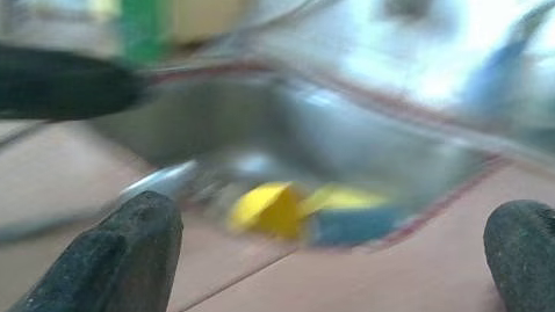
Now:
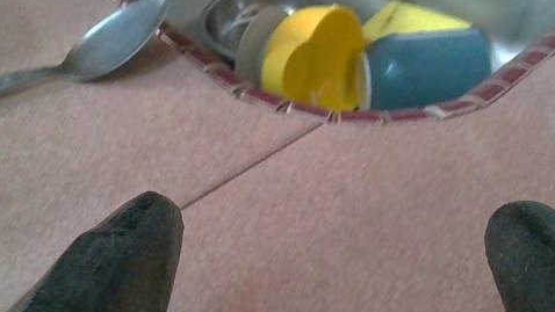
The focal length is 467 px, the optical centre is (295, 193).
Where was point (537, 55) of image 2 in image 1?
[423, 217]
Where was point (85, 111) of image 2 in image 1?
hidden
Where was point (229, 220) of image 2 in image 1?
[234, 311]
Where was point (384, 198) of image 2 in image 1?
[336, 298]
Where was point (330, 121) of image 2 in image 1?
[294, 252]
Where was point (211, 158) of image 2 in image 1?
[216, 273]
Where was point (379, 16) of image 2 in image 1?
[309, 197]
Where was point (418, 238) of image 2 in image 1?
out of view
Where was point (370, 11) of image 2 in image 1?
[301, 193]
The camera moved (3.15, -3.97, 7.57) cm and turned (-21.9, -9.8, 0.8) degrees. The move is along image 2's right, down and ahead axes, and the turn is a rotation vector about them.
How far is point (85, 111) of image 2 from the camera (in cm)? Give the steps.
Same point in image 1: hidden, so can't triangulate
Depth by eye ≈ 18.7 cm
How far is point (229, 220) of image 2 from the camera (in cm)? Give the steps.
Same point in image 1: (234, 311)
Lens distortion: small
With the camera's turn undone = (234, 311) rotated by (21.9, 9.8, -0.8) degrees = (316, 129)
Parallax in y = 129 - 220 = -91 px
Pixels from centre = 129 - 193 = -64 px
Depth = (focal length · move down - pixels from centre · move ahead) / parallax = (467 · (-3.97) - (-64) · 7.57) / (-91) = (-1853.99 - (-484.48)) / (-91) = -1369.51 / (-91) = 15.0 cm
